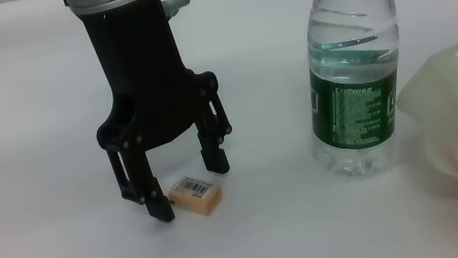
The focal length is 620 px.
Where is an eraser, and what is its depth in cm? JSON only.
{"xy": [194, 194], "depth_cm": 43.8}
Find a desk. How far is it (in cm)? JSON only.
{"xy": [11, 170], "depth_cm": 50.0}
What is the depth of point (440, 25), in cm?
63.9
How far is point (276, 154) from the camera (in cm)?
48.5
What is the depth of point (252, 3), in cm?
73.0
